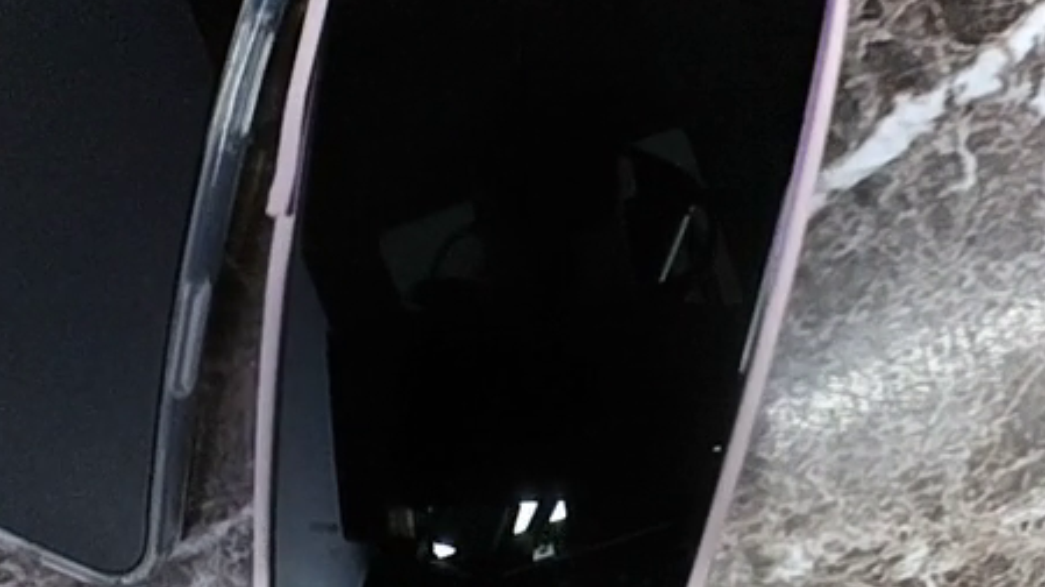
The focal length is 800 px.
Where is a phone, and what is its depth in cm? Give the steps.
Location: (569, 64)
Edges: (275, 235), (771, 344)
Apparent size = √((771 − 275)² + (344 − 235)²) = 508 px
Real size ≈ 7.4 cm
Depth = focal length × real size ÷ apparent size = 800 × 7.4 ÷ 508 = 11.7 cm
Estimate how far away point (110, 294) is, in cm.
11.1
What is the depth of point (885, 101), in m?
0.12
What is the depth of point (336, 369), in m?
0.12
